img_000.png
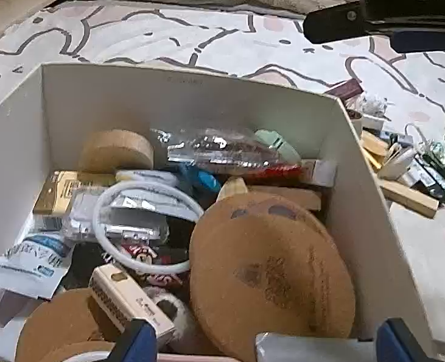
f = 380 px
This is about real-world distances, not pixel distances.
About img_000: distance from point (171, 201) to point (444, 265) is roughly 25.8 cm
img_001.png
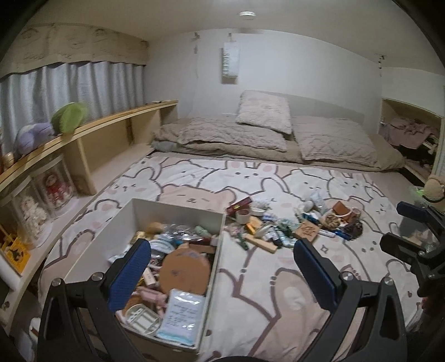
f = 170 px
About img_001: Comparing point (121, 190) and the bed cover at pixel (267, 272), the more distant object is point (121, 190).
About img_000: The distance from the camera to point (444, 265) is 30.7 cm.
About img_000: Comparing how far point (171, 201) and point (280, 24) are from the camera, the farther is point (280, 24).
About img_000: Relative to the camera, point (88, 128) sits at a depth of 32.3 cm.
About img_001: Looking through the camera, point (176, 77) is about 116.3 cm away.
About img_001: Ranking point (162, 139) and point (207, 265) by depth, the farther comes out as point (162, 139).
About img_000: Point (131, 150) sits 30.1 cm from the camera.
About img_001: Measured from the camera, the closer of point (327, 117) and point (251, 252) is point (251, 252).
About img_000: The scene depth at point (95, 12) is 72.9 cm.
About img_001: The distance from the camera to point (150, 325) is 20.6 cm.
